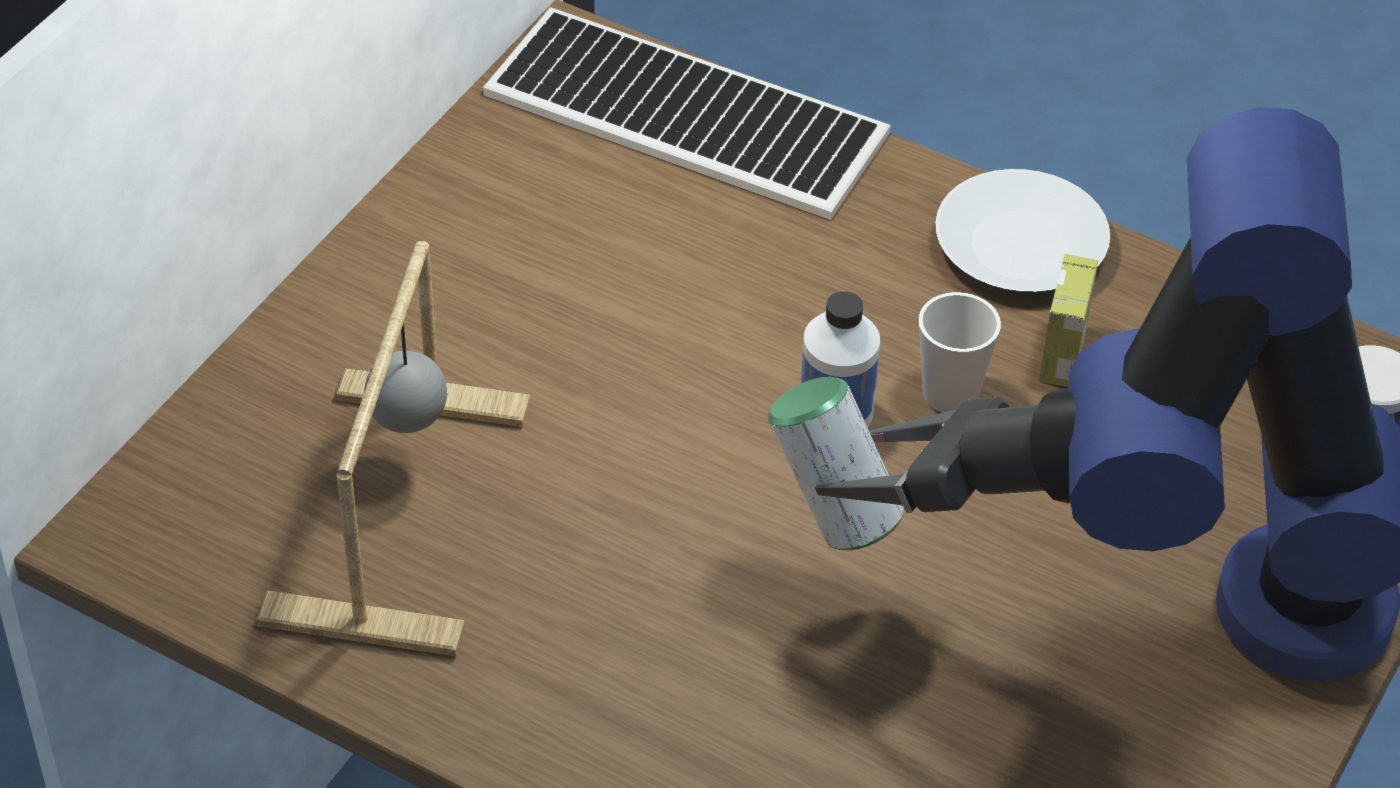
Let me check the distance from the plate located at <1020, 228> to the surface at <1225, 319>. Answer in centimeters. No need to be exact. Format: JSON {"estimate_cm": 63}
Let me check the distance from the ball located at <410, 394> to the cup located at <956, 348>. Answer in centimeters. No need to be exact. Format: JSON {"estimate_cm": 45}
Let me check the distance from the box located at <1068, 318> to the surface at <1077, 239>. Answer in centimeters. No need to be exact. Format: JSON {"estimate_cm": 19}
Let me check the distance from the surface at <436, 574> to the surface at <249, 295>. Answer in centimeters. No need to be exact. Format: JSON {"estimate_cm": 34}
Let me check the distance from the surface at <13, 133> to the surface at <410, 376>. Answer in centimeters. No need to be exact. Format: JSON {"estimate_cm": 38}
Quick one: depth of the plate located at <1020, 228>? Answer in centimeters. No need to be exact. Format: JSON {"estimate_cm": 257}
